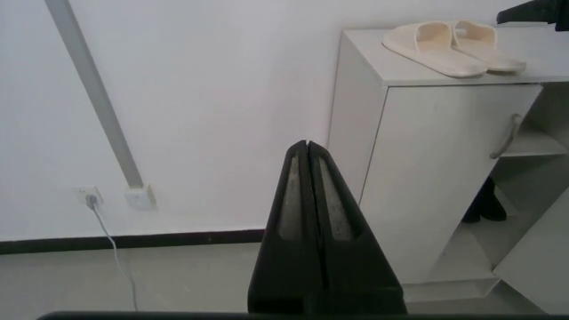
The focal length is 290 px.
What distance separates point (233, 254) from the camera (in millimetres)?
1146

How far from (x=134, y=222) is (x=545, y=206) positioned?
1.304 metres

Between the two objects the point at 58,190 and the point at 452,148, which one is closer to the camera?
the point at 452,148

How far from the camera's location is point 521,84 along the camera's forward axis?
515mm

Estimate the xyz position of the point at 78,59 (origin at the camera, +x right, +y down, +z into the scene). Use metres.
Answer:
(-0.490, -0.254, 0.696)

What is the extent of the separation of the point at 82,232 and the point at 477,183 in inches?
50.26

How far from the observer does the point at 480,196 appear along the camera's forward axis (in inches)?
35.45

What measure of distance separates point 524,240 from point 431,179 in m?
0.486

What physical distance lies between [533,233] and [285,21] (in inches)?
35.89

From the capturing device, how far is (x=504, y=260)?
36.33 inches

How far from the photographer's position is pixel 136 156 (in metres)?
0.892

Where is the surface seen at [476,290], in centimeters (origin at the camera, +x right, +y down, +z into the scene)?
(77.3, 50.0, 113.0)

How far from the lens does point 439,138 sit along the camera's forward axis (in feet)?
1.859

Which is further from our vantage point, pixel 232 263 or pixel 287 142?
pixel 232 263

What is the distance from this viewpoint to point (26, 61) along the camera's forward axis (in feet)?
2.280

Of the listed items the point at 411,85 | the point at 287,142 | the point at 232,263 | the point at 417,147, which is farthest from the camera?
the point at 232,263

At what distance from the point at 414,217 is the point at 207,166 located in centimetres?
62.8

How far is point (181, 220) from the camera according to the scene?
108.0cm

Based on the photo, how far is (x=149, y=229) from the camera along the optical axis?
1095 mm

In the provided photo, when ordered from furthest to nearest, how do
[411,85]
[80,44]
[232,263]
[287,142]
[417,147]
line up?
[232,263], [287,142], [80,44], [417,147], [411,85]

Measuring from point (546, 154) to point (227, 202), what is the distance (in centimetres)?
95.0

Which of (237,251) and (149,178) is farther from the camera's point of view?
(237,251)

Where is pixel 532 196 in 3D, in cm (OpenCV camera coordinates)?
(72.8, 9.2, 82.2)
